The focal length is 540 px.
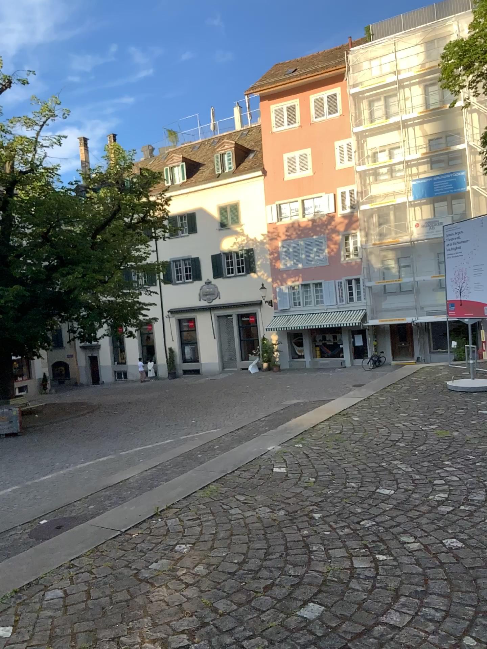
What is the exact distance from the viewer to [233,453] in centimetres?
488

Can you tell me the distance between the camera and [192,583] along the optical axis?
8.52 ft

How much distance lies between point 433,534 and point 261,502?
114 centimetres

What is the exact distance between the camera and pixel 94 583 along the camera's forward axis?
2656 mm

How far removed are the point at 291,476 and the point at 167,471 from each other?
113 centimetres

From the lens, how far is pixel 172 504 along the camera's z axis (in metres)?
3.68

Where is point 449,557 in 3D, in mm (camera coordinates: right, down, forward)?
(1011, 1177, 2658)

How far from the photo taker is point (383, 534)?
295 centimetres

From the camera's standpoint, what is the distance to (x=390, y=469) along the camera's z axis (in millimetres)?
4102

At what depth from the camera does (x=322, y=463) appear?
14.4 feet

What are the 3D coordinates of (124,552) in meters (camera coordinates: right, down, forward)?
(-0.65, 1.29, 2.97)

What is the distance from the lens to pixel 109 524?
132 inches

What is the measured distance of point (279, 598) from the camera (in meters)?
2.41

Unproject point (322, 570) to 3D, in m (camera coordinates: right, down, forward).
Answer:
(0.38, 1.22, 2.61)
